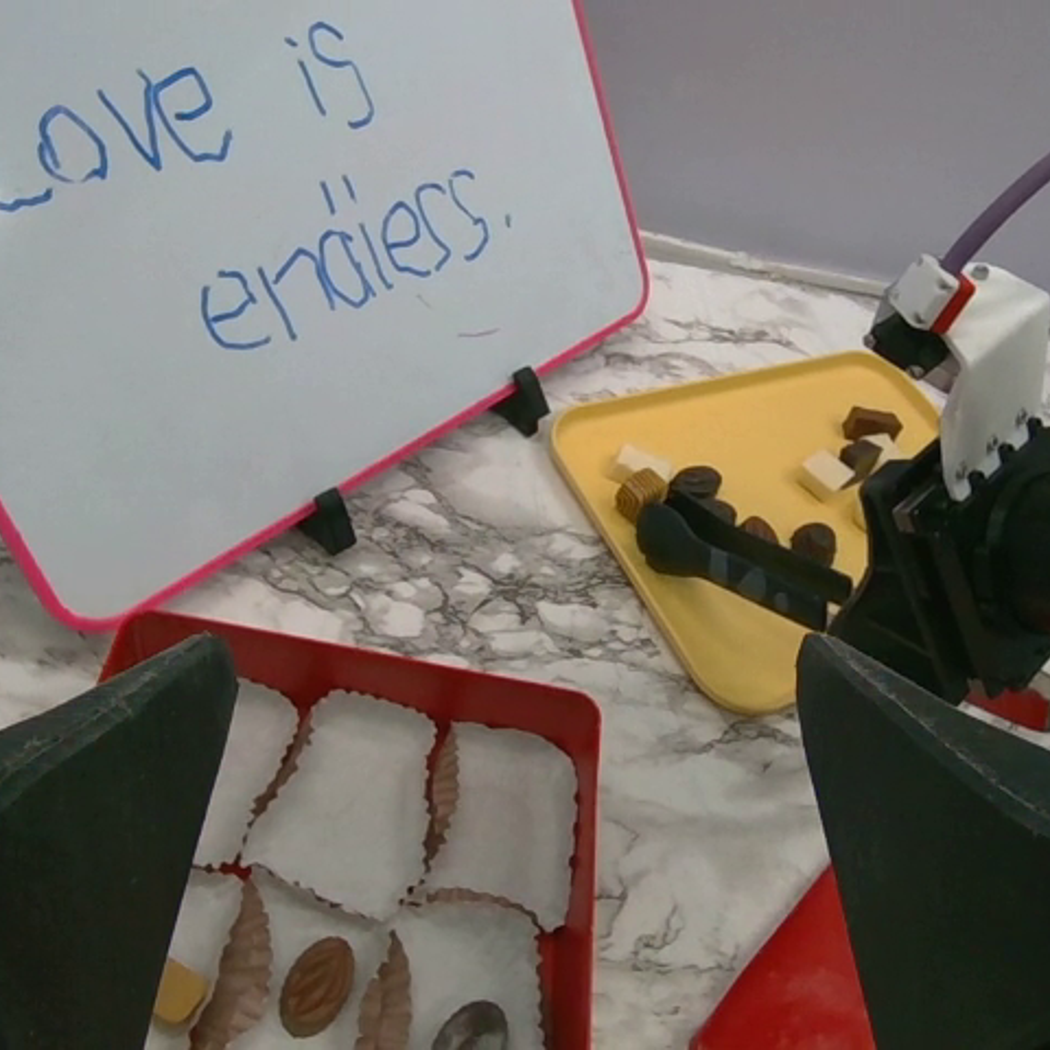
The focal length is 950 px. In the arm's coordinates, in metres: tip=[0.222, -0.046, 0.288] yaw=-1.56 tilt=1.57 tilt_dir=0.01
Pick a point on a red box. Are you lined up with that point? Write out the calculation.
Red box: pixel (294, 666)
Spot straight below the gripper: (346, 1043)
Gap right in the picture ≈ -0.043 m
Gap up in the picture ≈ 0.135 m
Picture right, in the arm's axes = (cos(yaw), sin(yaw)) = (cos(-1.56), sin(-1.56)) = (0.011, -1.000)
Picture up, in the arm's axes = (-sin(yaw), cos(yaw)) = (1.000, 0.011)
Move = gap right × picture right + gap up × picture up = -0.043 × (0.011, -1.000) + 0.135 × (1.000, 0.011) = (0.135, 0.044) m
New position = tip + move = (0.222, -0.046) + (0.135, 0.044) = (0.357, -0.002) m
Length of the move = √(0.135² + 0.044²) = 0.142 m
Lined up (within 0.02 m)? 0.142 ≥ 0.02, so no
